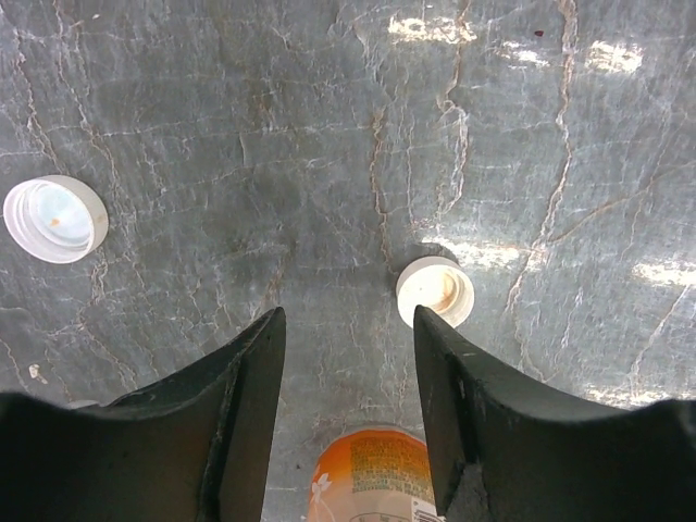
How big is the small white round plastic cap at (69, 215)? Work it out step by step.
Actual span ~ 3.6 cm
Endpoints: (9, 231), (104, 207)
Span in the image = sqrt((104 - 9)**2 + (231 - 207)**2) = 98 px
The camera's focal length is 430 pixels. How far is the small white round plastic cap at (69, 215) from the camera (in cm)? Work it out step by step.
Distance from the camera = focal length * actual span / span in the image = 430 * 3.6 / 98 = 15.8 cm
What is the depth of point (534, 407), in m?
0.070
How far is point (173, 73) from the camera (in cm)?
14.7
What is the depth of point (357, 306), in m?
0.184
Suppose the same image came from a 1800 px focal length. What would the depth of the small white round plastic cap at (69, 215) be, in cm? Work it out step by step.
Distance from the camera = focal length * actual span / span in the image = 1800 * 3.6 / 98 = 66.1 cm
